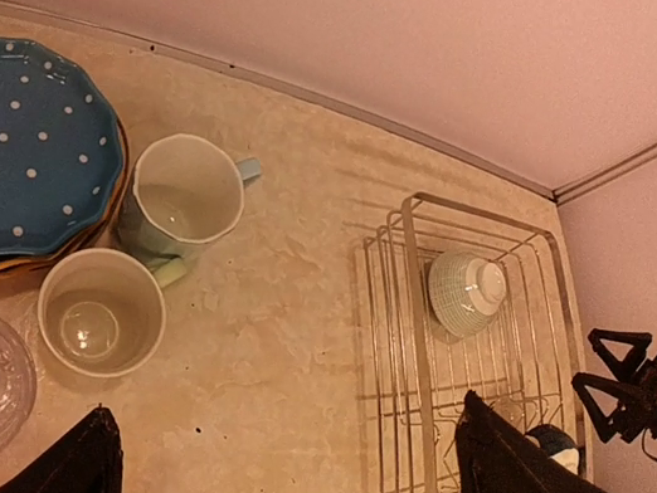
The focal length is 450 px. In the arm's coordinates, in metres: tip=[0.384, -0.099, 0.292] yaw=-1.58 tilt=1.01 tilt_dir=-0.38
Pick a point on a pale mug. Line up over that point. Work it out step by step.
Pale mug: pixel (184, 203)
Where the gripper would land: (114, 413)
Offset right in the image ≈ 0.034 m
Offset up in the image ≈ 0.170 m
Image right, in the arm's axes = (cos(yaw), sin(yaw)) = (cos(-1.58), sin(-1.58)) = (-0.009, -1.000)
Image up, in the arm's axes = (-sin(yaw), cos(yaw)) = (1.000, -0.009)
Move = offset right · image right + offset up · image up = 0.034 · (-0.009, -1.000) + 0.170 · (1.000, -0.009) = (0.170, -0.036) m
Goal = tip + move = (0.384, -0.099) + (0.170, -0.036) = (0.554, -0.135) m
Distance to move = √(0.170² + (-0.036)²) = 0.174 m
Lined up before the move (within 0.02 m)? 0.174 ≥ 0.02, so no
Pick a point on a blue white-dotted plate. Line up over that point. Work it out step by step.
Blue white-dotted plate: pixel (1, 156)
Where the gripper would land: (114, 413)
Offset right in the image ≈ -0.117 m
Offset up in the image ≈ 0.169 m
Image right, in the arm's axes = (cos(yaw), sin(yaw)) = (cos(-1.58), sin(-1.58)) = (-0.009, -1.000)
Image up, in the arm's axes = (-sin(yaw), cos(yaw)) = (1.000, -0.009)
Move = offset right · image right + offset up · image up = -0.117 · (-0.009, -1.000) + 0.169 · (1.000, -0.009) = (0.170, 0.115) m
Goal = tip + move = (0.384, -0.099) + (0.170, 0.115) = (0.554, 0.016) m
Distance to move = √(0.170² + 0.115²) = 0.205 m
Lined up before the move (within 0.02 m)? 0.205 ≥ 0.02, so no
